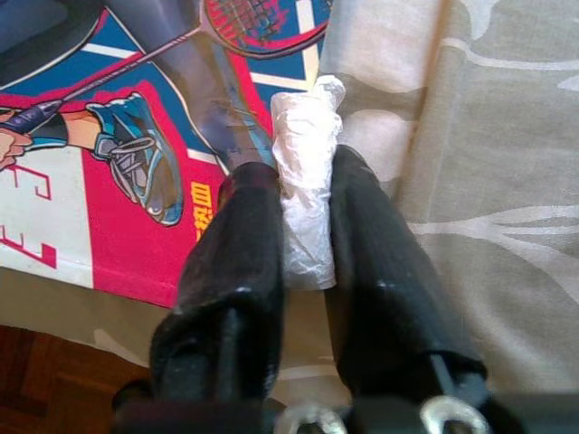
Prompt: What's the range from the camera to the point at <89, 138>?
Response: I'd estimate 11.3 cm.

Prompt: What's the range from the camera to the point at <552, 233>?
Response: I'd estimate 10.7 cm.

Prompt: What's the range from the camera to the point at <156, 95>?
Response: I'd estimate 11.2 cm.

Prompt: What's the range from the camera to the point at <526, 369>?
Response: I'd estimate 10.3 cm.

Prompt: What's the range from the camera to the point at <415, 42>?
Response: I'd estimate 10.9 cm.

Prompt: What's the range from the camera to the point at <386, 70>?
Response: I'd estimate 11.0 cm.

